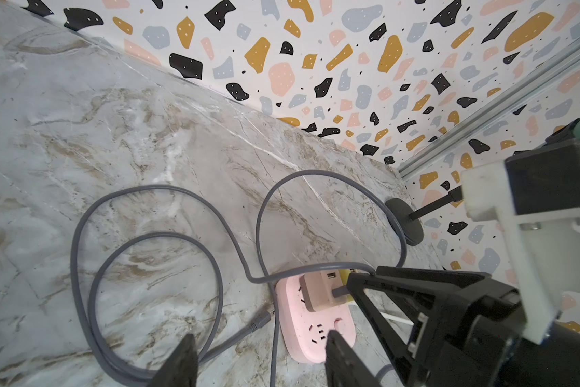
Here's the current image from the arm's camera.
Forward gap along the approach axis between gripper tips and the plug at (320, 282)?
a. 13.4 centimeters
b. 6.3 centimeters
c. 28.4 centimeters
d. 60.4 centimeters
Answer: a. 13.4 centimeters
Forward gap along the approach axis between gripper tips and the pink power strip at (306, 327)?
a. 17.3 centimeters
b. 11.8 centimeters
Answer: b. 11.8 centimeters
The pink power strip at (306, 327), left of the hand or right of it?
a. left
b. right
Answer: b. right
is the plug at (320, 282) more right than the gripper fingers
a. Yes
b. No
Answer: a. Yes
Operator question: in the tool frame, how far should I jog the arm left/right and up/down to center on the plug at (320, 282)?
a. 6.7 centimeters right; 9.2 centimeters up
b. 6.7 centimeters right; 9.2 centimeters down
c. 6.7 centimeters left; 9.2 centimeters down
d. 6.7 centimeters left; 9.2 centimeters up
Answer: b. 6.7 centimeters right; 9.2 centimeters down
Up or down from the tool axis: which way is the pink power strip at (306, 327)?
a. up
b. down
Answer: b. down
